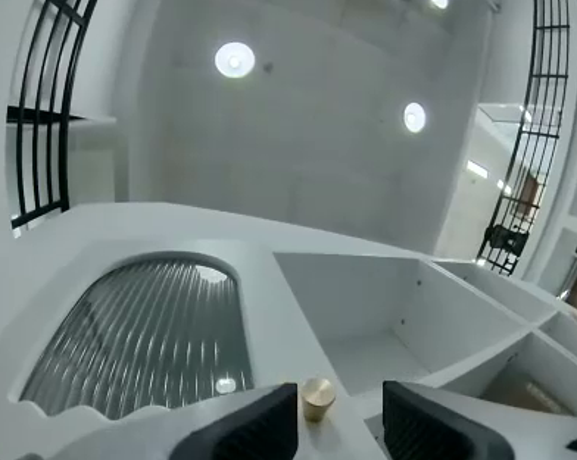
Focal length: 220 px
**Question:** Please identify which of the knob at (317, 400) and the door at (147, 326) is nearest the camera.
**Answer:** Should be the knob.

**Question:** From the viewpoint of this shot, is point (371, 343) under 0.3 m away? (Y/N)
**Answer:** N

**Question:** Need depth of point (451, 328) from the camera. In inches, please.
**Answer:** Depth: 14.8 in.

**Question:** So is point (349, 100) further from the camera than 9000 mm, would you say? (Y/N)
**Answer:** N

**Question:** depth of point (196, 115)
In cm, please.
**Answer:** Point (196, 115) sits about 392.7 cm away.

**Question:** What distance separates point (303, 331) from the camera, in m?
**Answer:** It's 0.188 m away.

